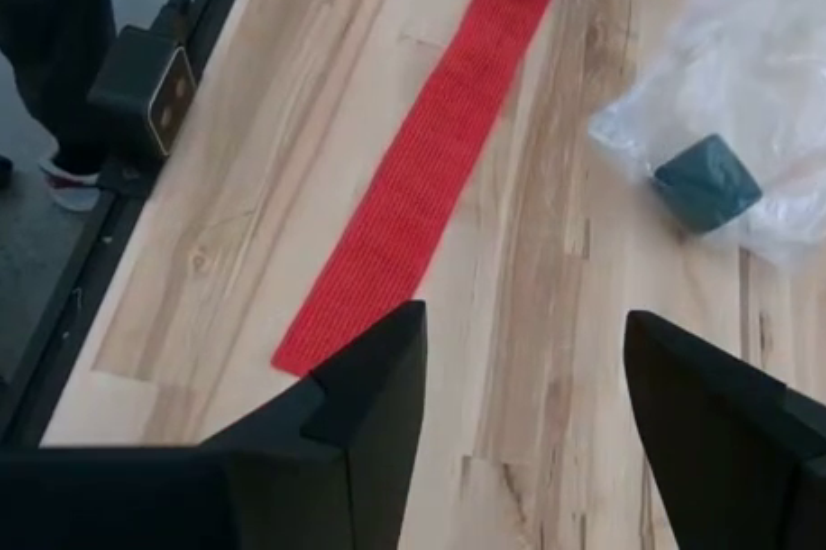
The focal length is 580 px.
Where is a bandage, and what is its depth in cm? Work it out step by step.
Location: (428, 154)
Edges: (402, 124), (474, 162)
Size in the image = √((474 - 402)² + (162 - 124)²) = 81 px
Actual size ≈ 4.9 cm
Depth = focal length × actual size / size in the image = 580 × 4.9 / 81 = 35.1 cm
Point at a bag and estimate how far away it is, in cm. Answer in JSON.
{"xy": [798, 82], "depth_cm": 49.5}
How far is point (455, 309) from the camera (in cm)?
32.5
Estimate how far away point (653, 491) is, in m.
0.327
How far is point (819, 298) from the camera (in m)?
0.419
